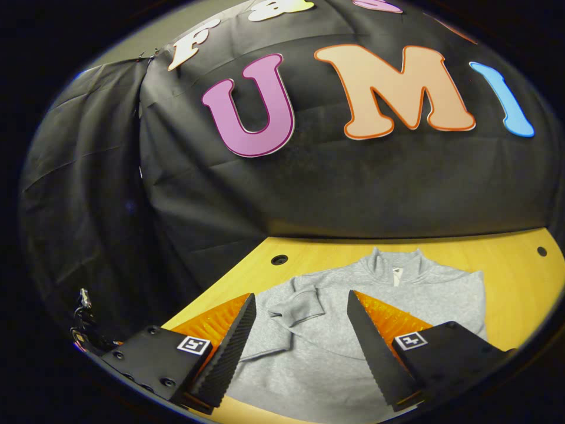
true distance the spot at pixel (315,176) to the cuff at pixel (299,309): 35.0 centimeters
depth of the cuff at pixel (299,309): 31.6 centimeters
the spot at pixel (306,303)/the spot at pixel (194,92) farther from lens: the spot at pixel (194,92)
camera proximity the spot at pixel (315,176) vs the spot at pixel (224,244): the spot at pixel (315,176)
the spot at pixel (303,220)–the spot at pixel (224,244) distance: 32.3 centimeters
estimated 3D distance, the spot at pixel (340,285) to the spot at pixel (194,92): 72.0 centimeters
